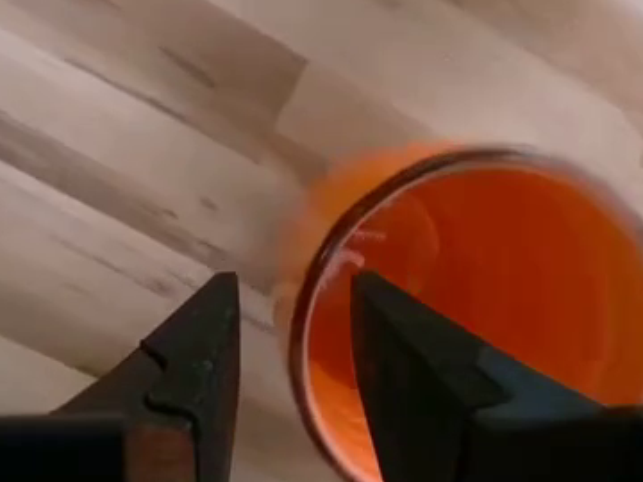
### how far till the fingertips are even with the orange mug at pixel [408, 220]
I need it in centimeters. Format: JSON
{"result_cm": 11}

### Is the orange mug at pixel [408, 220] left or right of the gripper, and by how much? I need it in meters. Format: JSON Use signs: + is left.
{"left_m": -0.05}

